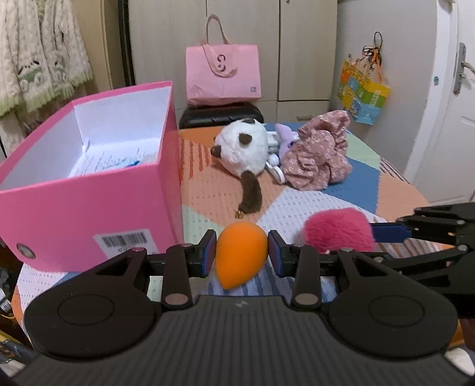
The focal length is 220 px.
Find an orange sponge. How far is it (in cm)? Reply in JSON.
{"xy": [240, 259], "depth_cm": 14.4}
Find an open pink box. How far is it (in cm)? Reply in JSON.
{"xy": [89, 205], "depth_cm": 12.4}
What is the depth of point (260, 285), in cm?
17.4
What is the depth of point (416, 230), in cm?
14.5
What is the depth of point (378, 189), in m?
0.280
